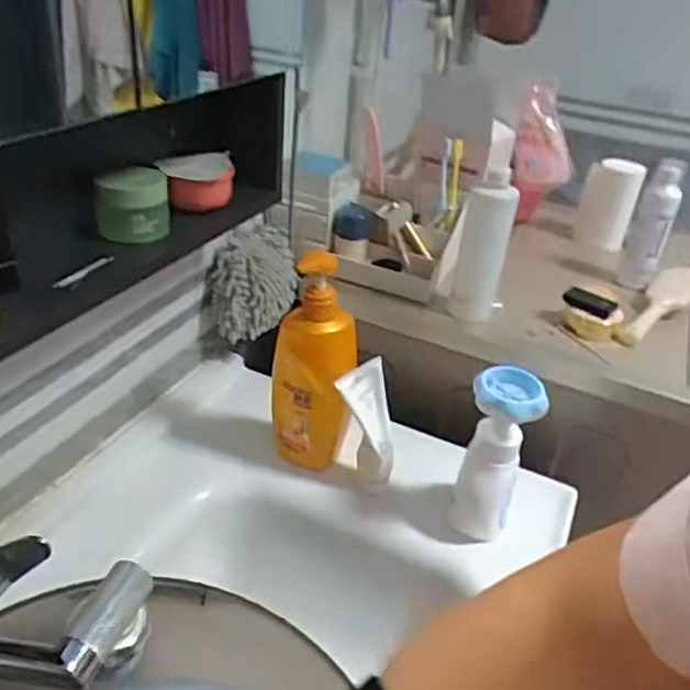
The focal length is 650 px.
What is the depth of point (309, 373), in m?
0.685
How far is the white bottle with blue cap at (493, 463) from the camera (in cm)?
67.1
